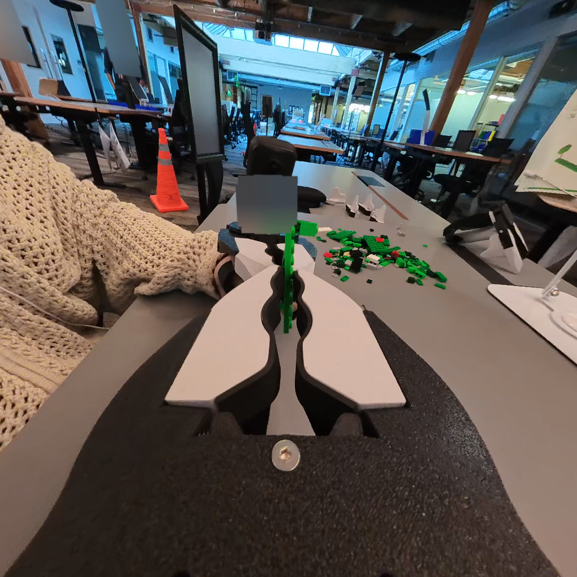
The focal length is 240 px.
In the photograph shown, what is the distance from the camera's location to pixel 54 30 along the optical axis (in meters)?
4.481

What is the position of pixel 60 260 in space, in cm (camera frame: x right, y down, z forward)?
(-25.3, -3.1, 26.9)

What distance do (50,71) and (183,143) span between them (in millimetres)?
3722

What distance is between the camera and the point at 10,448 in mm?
164

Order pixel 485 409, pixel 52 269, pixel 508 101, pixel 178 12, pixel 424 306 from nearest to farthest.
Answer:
pixel 485 409, pixel 52 269, pixel 424 306, pixel 178 12, pixel 508 101

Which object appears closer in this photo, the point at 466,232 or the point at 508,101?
the point at 466,232

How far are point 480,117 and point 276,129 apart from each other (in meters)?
4.373

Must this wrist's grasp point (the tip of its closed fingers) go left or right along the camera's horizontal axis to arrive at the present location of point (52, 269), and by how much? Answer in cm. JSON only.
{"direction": "left", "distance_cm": 25.5}

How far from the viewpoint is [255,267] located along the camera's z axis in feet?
0.547

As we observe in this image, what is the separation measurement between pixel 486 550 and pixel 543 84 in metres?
6.434

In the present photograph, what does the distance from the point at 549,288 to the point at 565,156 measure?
0.195m

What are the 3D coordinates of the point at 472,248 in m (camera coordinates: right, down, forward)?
(0.440, -0.094, 0.578)

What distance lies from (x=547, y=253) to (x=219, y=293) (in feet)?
8.757

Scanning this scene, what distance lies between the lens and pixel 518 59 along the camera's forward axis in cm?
428.1

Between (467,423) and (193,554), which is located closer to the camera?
(193,554)

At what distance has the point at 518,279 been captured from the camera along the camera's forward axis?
47.5 cm

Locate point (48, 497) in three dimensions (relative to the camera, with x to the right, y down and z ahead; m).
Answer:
(-0.145, 0.127, 0.146)

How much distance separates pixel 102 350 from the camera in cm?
23.4

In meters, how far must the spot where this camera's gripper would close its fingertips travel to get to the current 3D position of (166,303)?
0.216

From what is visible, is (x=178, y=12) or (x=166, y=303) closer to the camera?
(x=166, y=303)

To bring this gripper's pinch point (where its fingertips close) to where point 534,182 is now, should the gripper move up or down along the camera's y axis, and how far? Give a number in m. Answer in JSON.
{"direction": "up", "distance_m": 0.148}

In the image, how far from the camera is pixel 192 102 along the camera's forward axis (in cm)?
62.7

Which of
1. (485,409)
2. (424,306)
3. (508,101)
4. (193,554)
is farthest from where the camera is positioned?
(508,101)

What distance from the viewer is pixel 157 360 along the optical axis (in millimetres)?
74

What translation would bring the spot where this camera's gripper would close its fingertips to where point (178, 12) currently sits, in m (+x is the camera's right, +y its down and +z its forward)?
(-0.239, -0.592, 0.385)

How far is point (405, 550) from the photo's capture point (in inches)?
1.51

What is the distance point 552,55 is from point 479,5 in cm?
144.8
